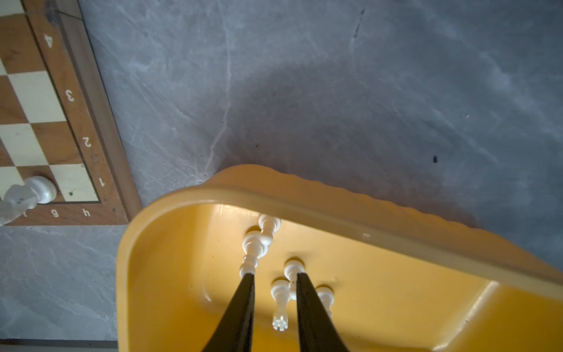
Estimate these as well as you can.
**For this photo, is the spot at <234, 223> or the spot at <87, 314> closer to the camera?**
The spot at <234, 223>

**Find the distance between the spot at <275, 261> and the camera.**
15.4 cm

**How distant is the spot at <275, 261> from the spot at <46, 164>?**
16.8 cm

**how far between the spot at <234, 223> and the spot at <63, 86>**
12.6 cm

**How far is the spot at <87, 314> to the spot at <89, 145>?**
19.1 cm

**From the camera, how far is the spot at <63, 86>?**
11.1 cm

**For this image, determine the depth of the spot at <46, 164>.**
12.9 cm

